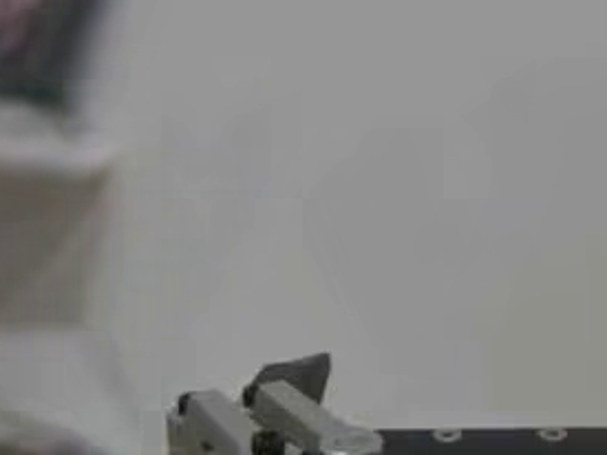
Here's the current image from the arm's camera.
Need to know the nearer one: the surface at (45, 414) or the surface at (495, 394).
surface at (495, 394)

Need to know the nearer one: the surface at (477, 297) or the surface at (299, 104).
surface at (477, 297)

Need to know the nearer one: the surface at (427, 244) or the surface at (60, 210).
surface at (427, 244)

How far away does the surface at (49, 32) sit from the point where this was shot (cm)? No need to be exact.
111

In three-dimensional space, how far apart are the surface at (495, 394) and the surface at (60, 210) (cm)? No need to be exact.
80

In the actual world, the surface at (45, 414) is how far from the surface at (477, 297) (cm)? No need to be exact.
53

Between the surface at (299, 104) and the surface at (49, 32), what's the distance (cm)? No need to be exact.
54

